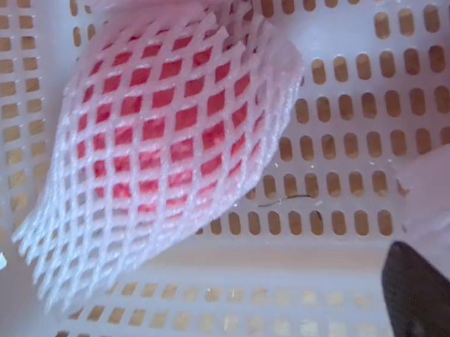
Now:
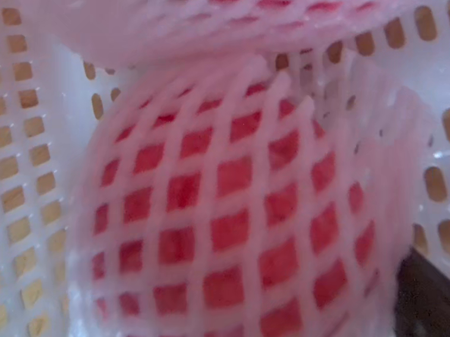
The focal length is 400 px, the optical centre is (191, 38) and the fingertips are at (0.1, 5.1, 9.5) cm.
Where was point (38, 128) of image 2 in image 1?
[31, 44]
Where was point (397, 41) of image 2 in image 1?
[289, 9]
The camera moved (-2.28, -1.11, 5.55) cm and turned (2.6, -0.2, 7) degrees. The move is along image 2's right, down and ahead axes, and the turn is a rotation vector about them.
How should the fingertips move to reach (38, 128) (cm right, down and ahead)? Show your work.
Same point in image 1: (31, 44)
Lens distortion: small, but non-square pixels can throw off triangulation
Depth ≈ 16.1 cm
Right of the camera ≈ -6.1 cm
Down from the camera ≈ 3.4 cm
From the fingertips = (right, down, depth) - fingertips = (-6.1, 3.4, 16.1) - (0.1, 5.1, 9.5) = (-6.2, -1.7, 6.6) cm
Between the fingers? no
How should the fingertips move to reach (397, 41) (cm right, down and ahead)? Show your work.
Same point in image 1: (289, 9)
Lens distortion: small
Without the rotation = (289, 9) rotated by (-2.6, 0.2, -7) degrees = (287, 15)
Parallax in x = 287 - 397 = -110 px
Pixels from centre = 287 - 191 = 96 px
Depth = (focal length · move right - pixels from centre · move ahead) / parallax = (400 · (-2.28) - 96 · 5.55) / (-110) = (-912 - 532.8) / (-110) = -1444.8 / (-110) = 13.1 cm
Right of the camera = (x - centre x) · depth / focal length = (397 - 191) · 13.1 / 400 = 6.7 cm
Down from the camera = (y - centre y) · depth / focal length = (41 - 38) · 13.1 / 400 = 0.1 cm
From the fingertips = (right, down, depth) - fingertips = (6.7, 0.1, 13.1) - (0.1, 5.1, 9.5) = (6.6, -5.0, 3.6) cm
Between the fingers? no
